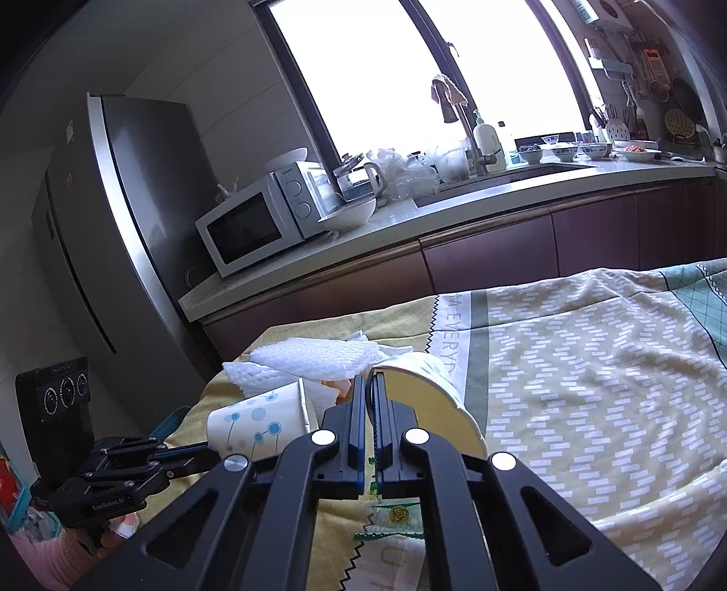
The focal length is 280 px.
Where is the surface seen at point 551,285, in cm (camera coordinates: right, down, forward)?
(23.7, -3.8, 29.8)

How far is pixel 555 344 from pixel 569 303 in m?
0.070

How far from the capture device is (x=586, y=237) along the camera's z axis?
1.750 ft

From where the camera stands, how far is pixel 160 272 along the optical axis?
724 millimetres

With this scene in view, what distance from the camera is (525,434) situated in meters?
0.178

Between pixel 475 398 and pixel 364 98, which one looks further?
pixel 364 98

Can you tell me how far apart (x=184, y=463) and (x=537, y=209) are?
0.746 meters

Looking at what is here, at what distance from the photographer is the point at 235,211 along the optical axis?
32.03 inches

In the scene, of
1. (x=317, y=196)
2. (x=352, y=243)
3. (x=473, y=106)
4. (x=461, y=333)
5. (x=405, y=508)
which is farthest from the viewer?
(x=473, y=106)

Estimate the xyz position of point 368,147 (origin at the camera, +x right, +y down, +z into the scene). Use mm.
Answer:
(15, -752, 1097)

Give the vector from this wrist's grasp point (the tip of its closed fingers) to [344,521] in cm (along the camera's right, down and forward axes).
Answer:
(-1.7, 12.2, 4.2)

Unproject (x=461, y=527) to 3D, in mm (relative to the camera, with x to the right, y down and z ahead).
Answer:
(20, 45, 44)

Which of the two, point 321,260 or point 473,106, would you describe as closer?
point 321,260

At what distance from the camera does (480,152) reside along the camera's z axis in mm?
883

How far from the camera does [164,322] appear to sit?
70.9 cm

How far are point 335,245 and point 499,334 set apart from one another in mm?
464

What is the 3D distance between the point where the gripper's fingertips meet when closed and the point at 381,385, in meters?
0.018

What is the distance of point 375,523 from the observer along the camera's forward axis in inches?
6.40

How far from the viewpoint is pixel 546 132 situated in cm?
93.8

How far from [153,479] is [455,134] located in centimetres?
140.2

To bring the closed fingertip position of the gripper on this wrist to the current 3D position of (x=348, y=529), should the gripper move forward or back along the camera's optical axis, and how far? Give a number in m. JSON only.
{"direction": "forward", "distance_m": 0.035}

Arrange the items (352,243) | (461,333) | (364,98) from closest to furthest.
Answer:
(461,333) < (352,243) < (364,98)

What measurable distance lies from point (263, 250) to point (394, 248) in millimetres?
472

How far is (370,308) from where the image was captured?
705 millimetres

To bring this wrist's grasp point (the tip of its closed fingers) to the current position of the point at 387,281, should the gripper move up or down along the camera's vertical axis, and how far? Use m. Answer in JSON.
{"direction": "up", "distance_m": 0.118}

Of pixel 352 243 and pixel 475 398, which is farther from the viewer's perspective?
pixel 352 243

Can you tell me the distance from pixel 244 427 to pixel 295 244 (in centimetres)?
76.1
